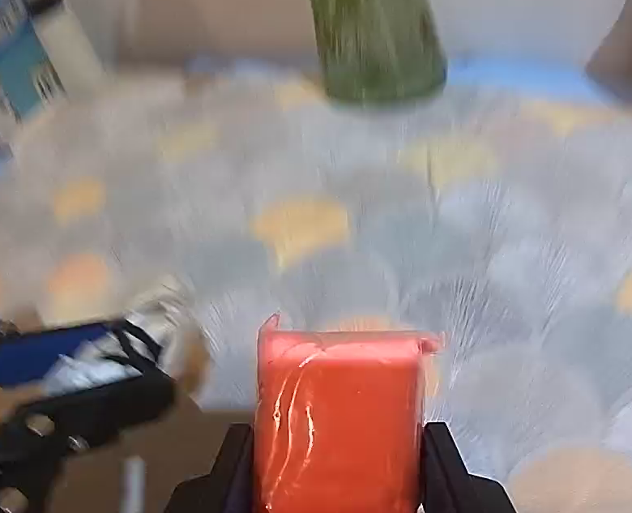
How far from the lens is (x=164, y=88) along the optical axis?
0.421 metres

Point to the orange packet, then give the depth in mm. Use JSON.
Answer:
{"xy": [339, 432], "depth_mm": 88}

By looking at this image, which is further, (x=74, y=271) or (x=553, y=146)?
(x=74, y=271)

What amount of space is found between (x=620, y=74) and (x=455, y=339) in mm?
280

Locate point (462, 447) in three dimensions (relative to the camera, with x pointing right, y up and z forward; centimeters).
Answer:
(5.4, -7.0, 17.0)

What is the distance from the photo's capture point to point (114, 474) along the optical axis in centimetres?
19.5

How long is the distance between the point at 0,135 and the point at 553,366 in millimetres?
559

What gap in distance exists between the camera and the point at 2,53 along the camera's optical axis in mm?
437

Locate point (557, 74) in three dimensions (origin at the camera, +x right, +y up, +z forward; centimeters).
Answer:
(17.8, 14.1, 32.7)

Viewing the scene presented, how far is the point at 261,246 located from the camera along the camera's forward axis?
0.263 metres

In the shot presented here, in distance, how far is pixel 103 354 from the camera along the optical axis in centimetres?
15.7

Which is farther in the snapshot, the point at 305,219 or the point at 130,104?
the point at 130,104

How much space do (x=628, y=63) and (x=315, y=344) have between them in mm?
366

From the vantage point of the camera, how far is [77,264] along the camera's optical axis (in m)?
0.297

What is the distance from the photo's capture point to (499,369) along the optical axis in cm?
18.7

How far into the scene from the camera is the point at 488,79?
0.333 m

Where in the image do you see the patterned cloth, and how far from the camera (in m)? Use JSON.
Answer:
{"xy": [529, 254], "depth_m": 0.220}

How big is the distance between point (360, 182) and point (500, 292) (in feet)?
0.342
